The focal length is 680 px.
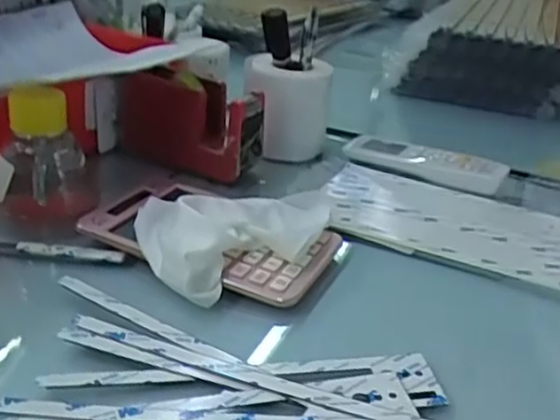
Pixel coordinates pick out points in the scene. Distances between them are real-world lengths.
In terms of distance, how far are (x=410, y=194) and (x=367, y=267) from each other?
15.8 cm

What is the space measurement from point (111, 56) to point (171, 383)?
0.449 m

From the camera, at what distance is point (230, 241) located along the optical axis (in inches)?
18.95

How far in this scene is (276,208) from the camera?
0.536 metres

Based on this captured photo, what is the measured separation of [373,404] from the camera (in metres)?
0.374

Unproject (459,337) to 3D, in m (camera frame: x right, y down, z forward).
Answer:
(0.223, 0.158, 0.843)

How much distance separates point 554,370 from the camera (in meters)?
0.874

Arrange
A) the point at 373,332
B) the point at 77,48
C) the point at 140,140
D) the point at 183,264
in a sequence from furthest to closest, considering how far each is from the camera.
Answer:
the point at 373,332 > the point at 77,48 > the point at 140,140 > the point at 183,264

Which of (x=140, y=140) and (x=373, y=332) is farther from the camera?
(x=373, y=332)

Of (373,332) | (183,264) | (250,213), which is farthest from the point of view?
(373,332)

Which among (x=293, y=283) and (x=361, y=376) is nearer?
(x=361, y=376)

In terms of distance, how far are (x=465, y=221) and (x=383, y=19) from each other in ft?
3.297

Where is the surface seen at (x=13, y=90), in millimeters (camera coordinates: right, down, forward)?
(-195, -87, 505)

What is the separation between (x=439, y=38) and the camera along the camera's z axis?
0.924 m

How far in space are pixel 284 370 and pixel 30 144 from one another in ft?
0.870

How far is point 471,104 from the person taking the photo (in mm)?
913

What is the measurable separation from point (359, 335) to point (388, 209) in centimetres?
29.1

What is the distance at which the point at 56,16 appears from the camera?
0.769m

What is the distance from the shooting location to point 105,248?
498 millimetres

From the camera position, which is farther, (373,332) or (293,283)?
(373,332)

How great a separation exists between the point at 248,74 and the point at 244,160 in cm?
11.3

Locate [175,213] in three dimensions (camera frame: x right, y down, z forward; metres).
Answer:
(-0.075, 0.003, 0.492)

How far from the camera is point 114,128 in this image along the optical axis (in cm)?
66.5
